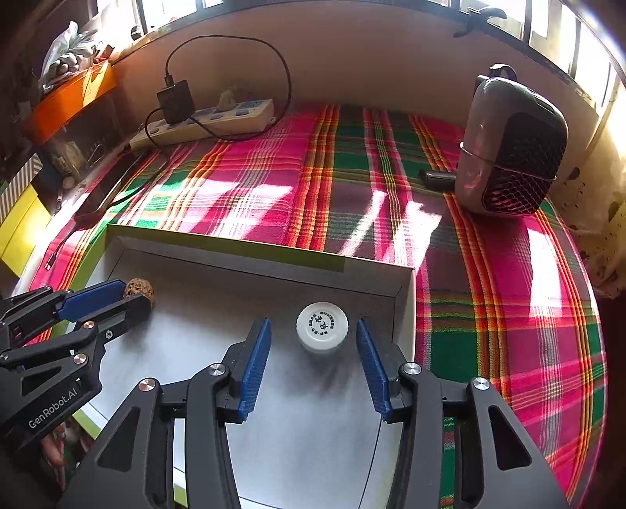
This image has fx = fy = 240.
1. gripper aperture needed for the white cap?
2.6 centimeters
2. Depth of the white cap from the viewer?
12.0 centimeters
